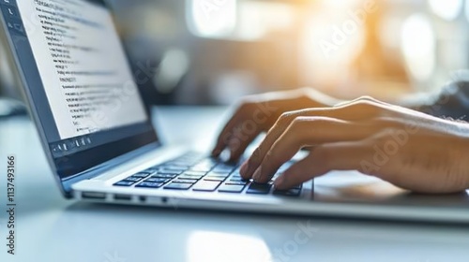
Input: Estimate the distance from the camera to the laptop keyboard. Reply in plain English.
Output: I'd say 0.472 m.
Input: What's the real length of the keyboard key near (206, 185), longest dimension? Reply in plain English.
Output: It's 0.017 m long.
